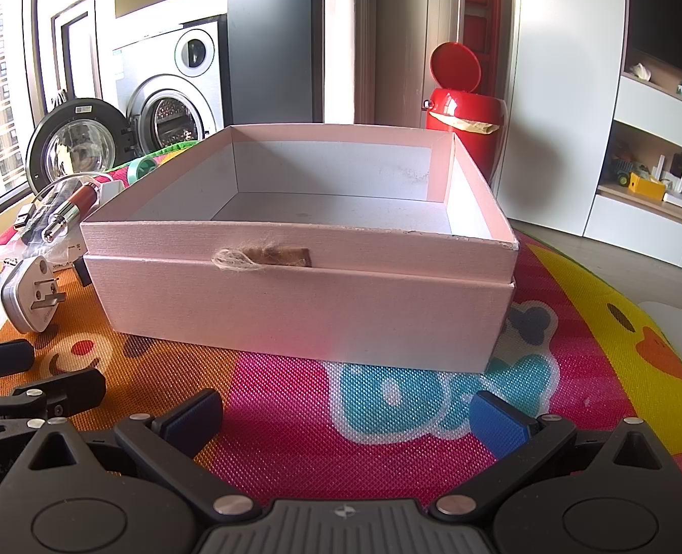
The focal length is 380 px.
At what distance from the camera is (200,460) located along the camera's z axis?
0.421 feet

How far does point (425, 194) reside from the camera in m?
0.320

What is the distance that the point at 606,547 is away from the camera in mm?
35

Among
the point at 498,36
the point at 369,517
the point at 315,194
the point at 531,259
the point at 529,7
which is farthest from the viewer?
the point at 498,36

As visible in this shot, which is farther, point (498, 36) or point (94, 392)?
point (498, 36)

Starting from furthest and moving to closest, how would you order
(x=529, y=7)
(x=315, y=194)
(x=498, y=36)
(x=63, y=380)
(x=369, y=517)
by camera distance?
(x=498, y=36), (x=529, y=7), (x=315, y=194), (x=63, y=380), (x=369, y=517)

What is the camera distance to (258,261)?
14.4 centimetres

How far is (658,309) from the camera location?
40.4 centimetres

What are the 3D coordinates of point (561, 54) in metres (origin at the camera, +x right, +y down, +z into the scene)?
(0.840, -0.879, 1.091)

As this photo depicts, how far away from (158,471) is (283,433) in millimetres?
86

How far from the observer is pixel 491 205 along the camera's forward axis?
0.548ft

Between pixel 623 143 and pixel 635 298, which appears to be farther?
pixel 623 143

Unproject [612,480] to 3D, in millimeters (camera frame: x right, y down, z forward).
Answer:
(52, 38, 50)

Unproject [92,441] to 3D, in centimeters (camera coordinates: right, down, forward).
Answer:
(-5.8, 3.7, 6.7)

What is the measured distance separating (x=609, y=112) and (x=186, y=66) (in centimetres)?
162.7

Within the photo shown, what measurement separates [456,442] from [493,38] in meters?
1.767

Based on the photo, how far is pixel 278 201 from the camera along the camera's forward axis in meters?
0.324

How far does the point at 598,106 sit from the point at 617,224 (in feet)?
1.760

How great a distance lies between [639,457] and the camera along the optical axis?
0.198 ft

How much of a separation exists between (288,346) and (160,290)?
0.065 meters

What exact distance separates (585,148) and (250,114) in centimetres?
131.0

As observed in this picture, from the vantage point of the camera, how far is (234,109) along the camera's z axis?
1.220m

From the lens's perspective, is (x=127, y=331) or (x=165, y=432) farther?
(x=127, y=331)
